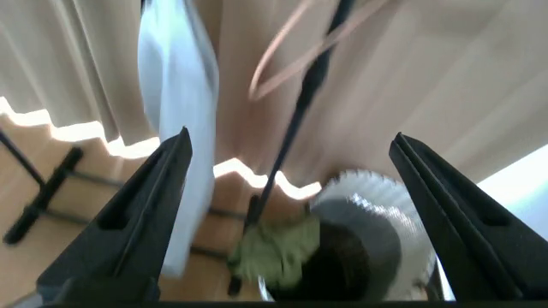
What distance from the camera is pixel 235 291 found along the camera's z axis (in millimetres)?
908

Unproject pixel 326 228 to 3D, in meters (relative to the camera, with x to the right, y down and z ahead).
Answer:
(0.196, 0.272, 1.014)

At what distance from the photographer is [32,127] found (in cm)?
98.0

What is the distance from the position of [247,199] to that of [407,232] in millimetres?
580

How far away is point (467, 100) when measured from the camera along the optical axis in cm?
76.5

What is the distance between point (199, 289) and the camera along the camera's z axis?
0.918 m

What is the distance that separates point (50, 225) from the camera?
0.842 metres

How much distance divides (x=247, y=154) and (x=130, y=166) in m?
0.436

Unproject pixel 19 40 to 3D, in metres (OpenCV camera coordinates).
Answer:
(-0.682, -0.306, 0.743)

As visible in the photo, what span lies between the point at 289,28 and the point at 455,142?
64.2 cm

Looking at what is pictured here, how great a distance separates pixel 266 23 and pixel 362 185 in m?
0.515

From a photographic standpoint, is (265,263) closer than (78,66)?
Yes

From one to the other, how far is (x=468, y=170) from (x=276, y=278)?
2.561ft

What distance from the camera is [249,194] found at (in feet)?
3.690

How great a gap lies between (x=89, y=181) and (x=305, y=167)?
0.776 m

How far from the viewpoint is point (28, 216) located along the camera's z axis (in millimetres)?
844

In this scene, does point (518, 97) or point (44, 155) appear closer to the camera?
point (518, 97)

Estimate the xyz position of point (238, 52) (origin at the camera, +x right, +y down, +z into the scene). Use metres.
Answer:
(-0.091, -0.270, 0.741)

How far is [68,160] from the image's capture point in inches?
37.80

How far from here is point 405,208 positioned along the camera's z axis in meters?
0.813

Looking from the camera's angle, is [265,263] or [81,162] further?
[81,162]
